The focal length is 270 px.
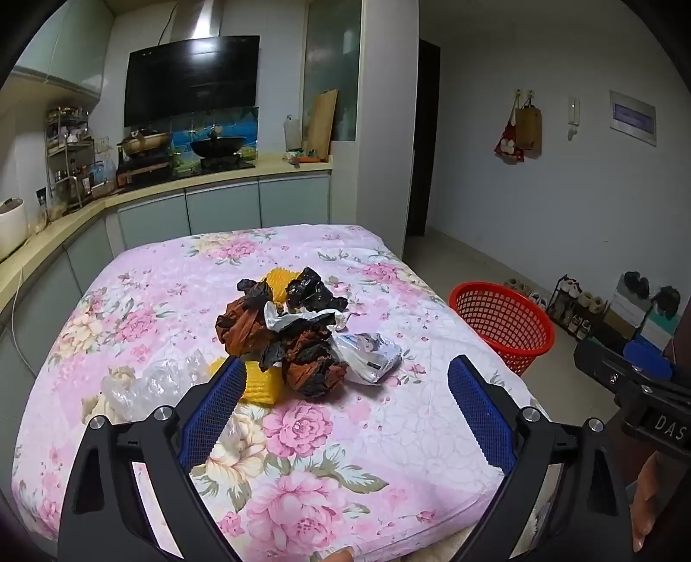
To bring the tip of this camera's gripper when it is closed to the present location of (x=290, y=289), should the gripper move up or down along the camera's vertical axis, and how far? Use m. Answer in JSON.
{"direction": "up", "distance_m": 0.032}

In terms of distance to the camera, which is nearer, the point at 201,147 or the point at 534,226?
the point at 201,147

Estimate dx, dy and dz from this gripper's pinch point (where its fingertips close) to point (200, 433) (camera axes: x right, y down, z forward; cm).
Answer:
(-4.5, 1.1, -6.5)

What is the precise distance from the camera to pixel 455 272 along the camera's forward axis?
1984 millimetres

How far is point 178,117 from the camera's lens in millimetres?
1171

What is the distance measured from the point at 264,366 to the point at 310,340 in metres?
0.052

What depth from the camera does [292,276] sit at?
1.333ft

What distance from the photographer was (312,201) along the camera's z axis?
1.359 meters

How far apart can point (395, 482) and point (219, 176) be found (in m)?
1.289

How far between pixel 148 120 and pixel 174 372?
169.9 cm

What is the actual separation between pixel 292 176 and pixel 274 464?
128.8 centimetres

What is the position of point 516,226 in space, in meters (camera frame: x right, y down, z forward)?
(1.380, -0.485, 1.778)

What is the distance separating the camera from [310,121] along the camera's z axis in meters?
1.386

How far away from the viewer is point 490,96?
1.524 meters

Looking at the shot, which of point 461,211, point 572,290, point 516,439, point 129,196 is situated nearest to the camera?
point 516,439

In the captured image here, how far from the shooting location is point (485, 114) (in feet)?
5.419

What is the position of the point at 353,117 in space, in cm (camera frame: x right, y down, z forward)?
(4.0, -77.2, 103.6)

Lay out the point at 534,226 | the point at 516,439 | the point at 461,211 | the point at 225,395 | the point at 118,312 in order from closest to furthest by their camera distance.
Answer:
1. the point at 516,439
2. the point at 225,395
3. the point at 118,312
4. the point at 534,226
5. the point at 461,211

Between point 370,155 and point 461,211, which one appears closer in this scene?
point 370,155

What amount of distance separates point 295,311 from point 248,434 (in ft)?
0.602

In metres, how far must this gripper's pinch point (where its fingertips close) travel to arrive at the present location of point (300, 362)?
0.122

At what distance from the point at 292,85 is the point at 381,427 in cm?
195.5

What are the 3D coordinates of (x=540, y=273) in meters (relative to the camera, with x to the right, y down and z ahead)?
(1.533, -0.104, 1.676)

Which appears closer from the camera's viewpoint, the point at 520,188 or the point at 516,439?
the point at 516,439

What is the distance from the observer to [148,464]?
4.2 cm

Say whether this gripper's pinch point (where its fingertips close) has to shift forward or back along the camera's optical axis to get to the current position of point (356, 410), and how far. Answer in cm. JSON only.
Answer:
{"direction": "forward", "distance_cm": 10.2}

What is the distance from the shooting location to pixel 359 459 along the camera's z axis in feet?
0.612
